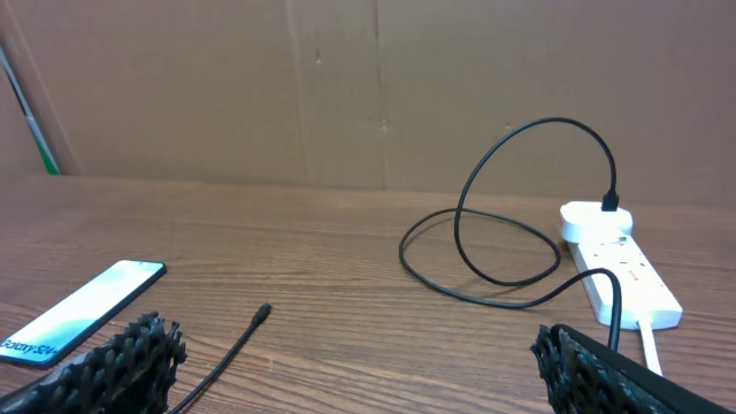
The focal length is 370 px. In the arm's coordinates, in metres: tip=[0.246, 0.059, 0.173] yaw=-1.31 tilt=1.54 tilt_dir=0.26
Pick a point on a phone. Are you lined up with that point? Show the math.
Phone: at (39, 345)
Where the gripper would land if lowered vertically: below the picture
Offset right in the picture ≈ -0.323 m
Offset up in the picture ≈ 0.186 m
Picture right, in the arm's axes = (cos(yaw), sin(yaw)) = (cos(-1.31), sin(-1.31)) = (0.258, -0.966)
Picture up, in the arm's axes = (-sin(yaw), cos(yaw)) = (0.966, 0.258)
Move = offset right × picture right + offset up × picture up = -0.323 × (0.258, -0.966) + 0.186 × (0.966, 0.258) = (0.096, 0.360) m
Target = tip + move = (0.246, 0.059) + (0.096, 0.360) = (0.342, 0.419) m
Length of the move = √(0.096² + 0.360²) = 0.373 m
Lined up (within 0.02 m)? 0.373 ≥ 0.02, so no
